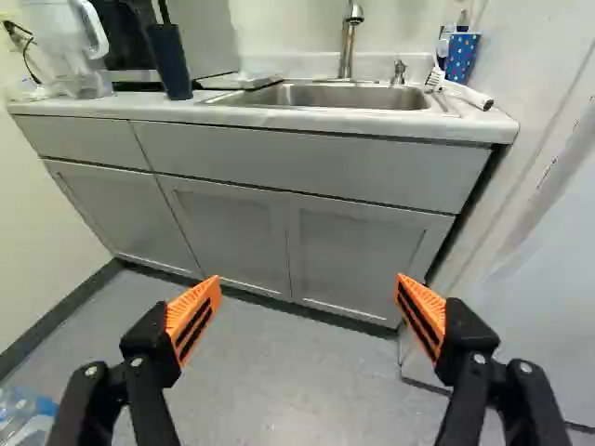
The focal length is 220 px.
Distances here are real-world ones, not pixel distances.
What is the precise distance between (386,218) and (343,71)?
2.055ft

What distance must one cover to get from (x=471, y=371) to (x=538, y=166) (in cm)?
40.2

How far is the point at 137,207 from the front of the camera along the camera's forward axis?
890 mm

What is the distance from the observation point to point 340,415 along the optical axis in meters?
0.746

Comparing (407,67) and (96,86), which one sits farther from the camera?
(407,67)

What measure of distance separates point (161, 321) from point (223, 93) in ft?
2.501

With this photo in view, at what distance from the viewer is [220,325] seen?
99.8 centimetres

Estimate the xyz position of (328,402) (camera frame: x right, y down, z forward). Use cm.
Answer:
(8.0, 59.5, 77.4)

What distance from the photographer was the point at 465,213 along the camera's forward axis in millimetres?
545

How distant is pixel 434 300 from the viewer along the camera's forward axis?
143mm

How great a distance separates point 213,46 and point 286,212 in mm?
710

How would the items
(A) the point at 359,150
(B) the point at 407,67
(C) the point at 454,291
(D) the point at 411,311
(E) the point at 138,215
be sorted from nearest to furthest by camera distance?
(D) the point at 411,311 → (A) the point at 359,150 → (C) the point at 454,291 → (B) the point at 407,67 → (E) the point at 138,215

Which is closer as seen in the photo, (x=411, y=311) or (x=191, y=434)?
(x=411, y=311)

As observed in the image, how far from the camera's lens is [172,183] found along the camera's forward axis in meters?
0.736

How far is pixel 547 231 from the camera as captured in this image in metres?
0.354

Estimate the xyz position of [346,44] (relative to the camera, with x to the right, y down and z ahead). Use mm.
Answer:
(145, -673, 784)

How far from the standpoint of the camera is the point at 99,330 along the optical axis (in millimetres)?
1003

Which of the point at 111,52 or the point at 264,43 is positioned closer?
the point at 111,52

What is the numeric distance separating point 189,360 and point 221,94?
0.984 m

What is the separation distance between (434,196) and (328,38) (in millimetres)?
809

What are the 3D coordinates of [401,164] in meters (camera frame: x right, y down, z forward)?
(0.211, -0.150, 0.491)

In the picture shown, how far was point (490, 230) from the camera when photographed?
437mm

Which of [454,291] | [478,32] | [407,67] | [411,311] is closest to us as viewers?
[411,311]
